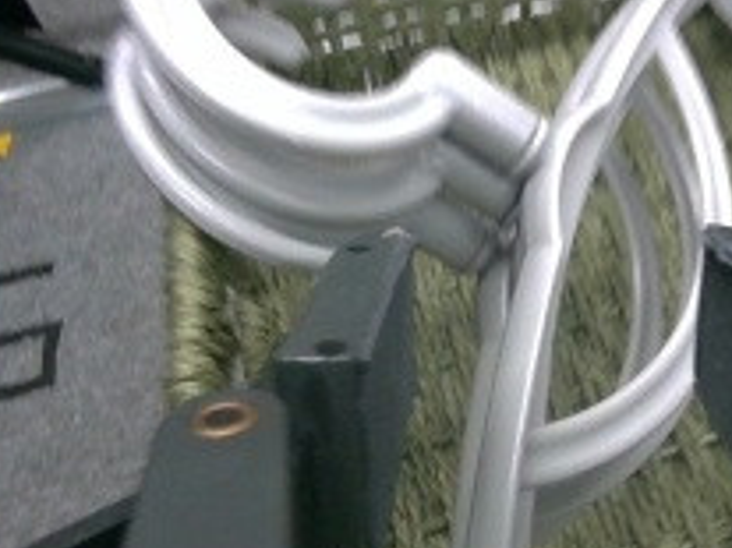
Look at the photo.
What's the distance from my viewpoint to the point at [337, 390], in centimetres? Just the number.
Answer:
7.9
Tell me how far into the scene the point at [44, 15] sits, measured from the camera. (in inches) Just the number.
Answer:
55.8
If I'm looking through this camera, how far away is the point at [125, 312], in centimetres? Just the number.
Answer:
101.2
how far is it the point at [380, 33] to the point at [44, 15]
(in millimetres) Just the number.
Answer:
1307
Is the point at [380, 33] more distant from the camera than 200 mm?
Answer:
Yes
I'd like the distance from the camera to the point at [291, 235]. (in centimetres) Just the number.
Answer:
15.4
